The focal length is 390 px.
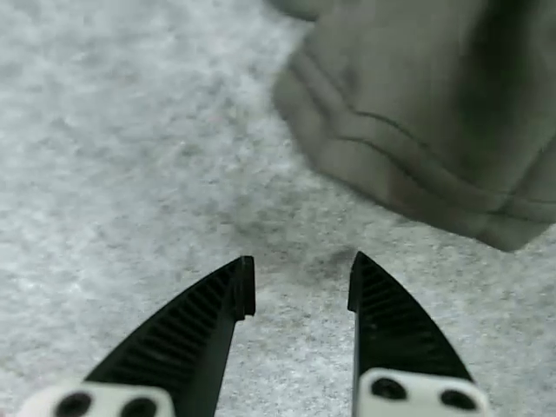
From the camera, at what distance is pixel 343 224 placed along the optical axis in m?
0.118

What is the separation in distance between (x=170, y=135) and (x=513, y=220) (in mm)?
81

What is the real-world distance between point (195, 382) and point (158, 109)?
0.199ft

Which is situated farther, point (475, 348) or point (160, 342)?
point (475, 348)

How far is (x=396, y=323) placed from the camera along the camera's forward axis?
94mm

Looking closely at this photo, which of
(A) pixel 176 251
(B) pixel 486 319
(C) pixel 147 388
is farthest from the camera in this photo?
(B) pixel 486 319

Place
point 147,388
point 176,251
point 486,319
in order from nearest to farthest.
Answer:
point 147,388 → point 176,251 → point 486,319

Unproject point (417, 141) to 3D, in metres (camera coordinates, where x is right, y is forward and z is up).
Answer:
(0.032, 0.086, 0.014)

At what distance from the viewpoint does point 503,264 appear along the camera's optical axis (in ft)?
0.437

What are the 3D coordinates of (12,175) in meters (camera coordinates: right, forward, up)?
(-0.065, 0.101, 0.007)

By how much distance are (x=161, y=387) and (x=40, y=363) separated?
0.103 meters

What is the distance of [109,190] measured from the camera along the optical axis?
10.6 cm

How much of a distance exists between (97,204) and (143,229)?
0.047 feet

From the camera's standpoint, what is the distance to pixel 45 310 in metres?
0.134

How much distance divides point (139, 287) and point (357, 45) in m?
0.098

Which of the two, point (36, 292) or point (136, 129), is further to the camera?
point (36, 292)

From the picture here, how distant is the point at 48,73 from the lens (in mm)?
86

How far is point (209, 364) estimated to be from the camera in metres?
0.093

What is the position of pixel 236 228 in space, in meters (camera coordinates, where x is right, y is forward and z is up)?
(-0.009, 0.117, -0.008)

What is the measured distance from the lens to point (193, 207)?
0.111 m

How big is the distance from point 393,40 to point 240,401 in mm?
163

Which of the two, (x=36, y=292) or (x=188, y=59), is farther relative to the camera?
(x=36, y=292)

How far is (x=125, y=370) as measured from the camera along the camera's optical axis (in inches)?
3.21
